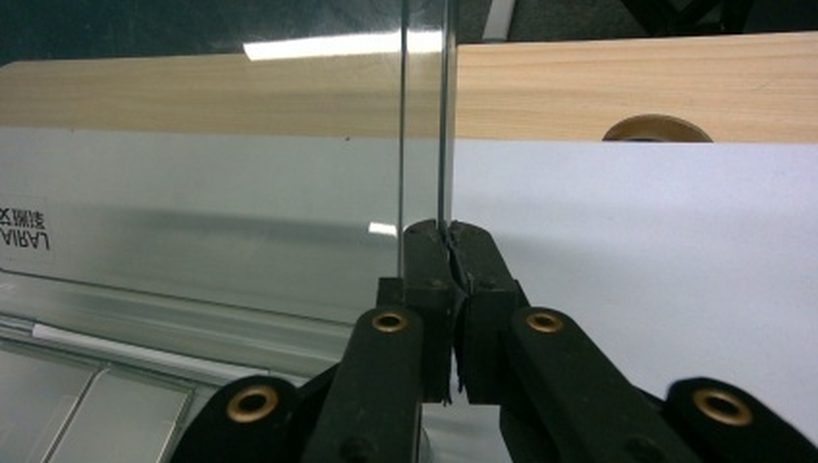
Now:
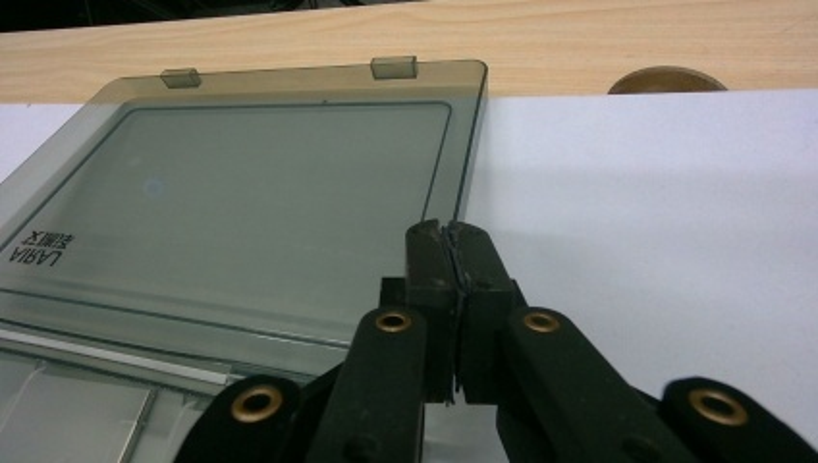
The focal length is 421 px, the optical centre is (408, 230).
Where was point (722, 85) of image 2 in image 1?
[707, 135]
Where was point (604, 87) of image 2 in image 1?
[601, 131]
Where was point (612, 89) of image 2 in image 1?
[608, 133]
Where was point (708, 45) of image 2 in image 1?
[695, 97]
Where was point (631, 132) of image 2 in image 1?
[623, 176]
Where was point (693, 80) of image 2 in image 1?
[680, 127]
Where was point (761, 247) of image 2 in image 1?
[734, 283]
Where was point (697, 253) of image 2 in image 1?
[679, 286]
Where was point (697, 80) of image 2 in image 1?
[684, 128]
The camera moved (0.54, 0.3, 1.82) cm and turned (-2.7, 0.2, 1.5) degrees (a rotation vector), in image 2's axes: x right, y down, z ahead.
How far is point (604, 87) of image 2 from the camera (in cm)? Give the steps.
Same point in image 1: (601, 131)
Lens distortion: small
Corrected for the turn = (601, 131) rotated by (2.7, -0.2, -1.5) degrees = (599, 105)
Disparity in y = 105 - 87 = 18 px
Pixels from centre = 105 - 230 = -125 px
Depth = (focal length * move down - pixels from centre * move ahead) / disparity = (421 * 0.3 - (-125) * 1.82) / 18 = (126.3 - (-227.5)) / 18 = 353.8 / 18 = 19.7 cm
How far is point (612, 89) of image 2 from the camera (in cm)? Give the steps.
Same point in image 1: (608, 133)
Lens distortion: small
Corrected for the turn = (608, 133) rotated by (2.7, -0.2, -1.5) degrees = (606, 107)
Disparity in y = 107 - 89 = 18 px
Pixels from centre = 107 - 230 = -123 px
Depth = (focal length * move down - pixels from centre * move ahead) / disparity = (421 * 0.3 - (-123) * 1.82) / 18 = (126.3 - (-223.86)) / 18 = 350.16 / 18 = 19.5 cm
